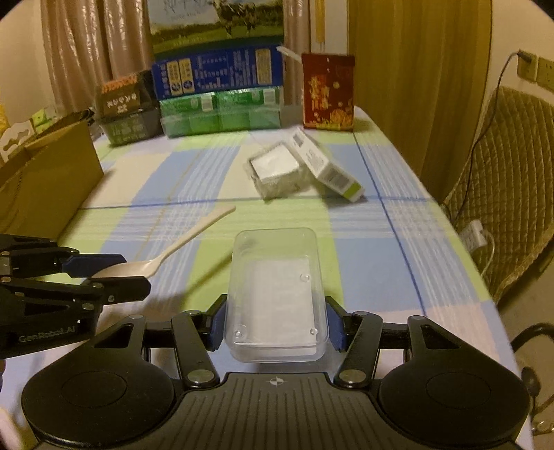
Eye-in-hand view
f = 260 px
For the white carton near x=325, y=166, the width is 0.031 metres.
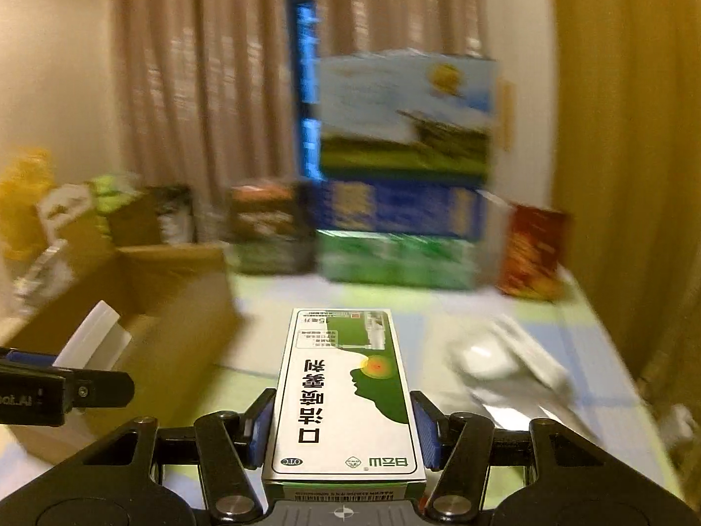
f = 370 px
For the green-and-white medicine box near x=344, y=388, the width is 0.047 metres.
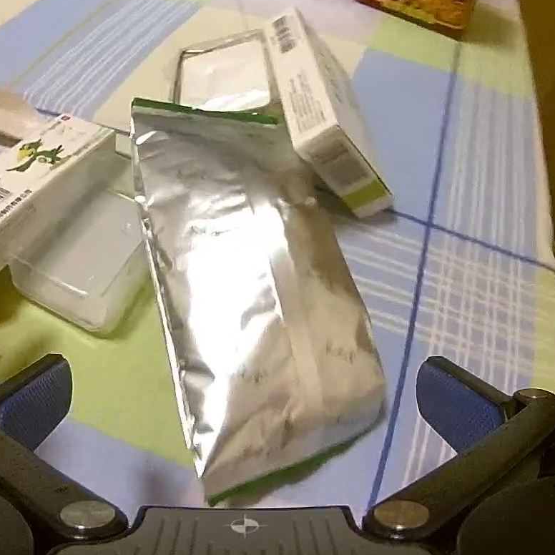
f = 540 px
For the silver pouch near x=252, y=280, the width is 0.080 metres.
